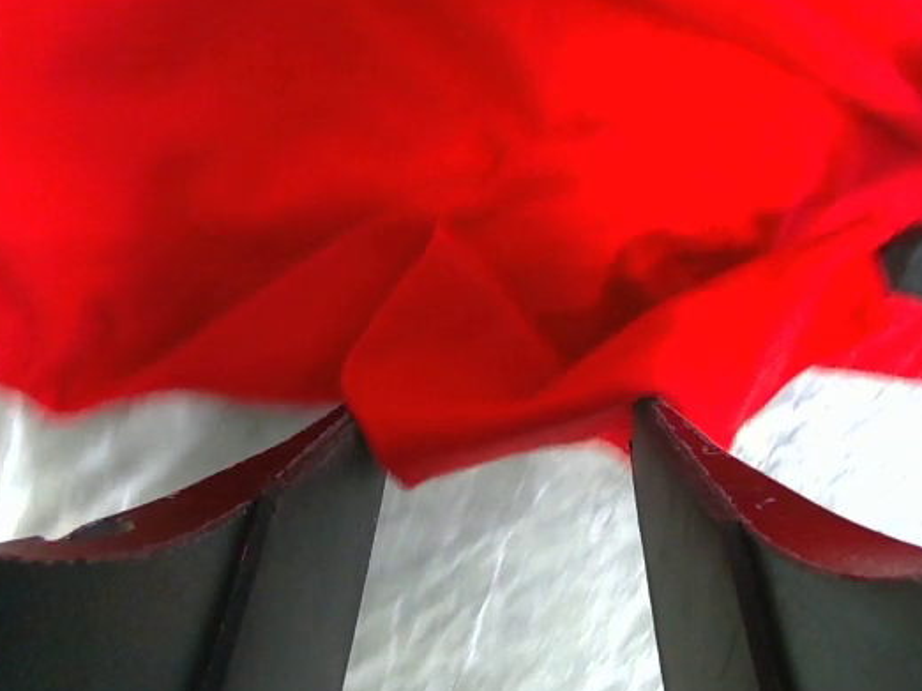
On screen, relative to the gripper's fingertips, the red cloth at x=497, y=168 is higher.
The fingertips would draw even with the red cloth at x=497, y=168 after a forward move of 4.6 cm.
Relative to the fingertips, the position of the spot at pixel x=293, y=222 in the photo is higher.
